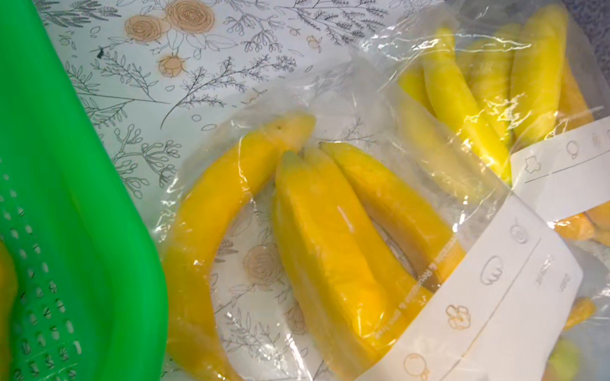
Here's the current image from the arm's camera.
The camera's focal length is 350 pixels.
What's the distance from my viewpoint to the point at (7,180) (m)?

Approximately 0.198 m.

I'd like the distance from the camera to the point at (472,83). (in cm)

Approximately 27.5 cm.

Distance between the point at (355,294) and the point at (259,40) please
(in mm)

Approximately 237 mm.

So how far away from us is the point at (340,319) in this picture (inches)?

Approximately 6.1 in.

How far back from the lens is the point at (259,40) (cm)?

Approximately 31.5 cm.

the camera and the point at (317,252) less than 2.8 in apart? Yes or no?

No.

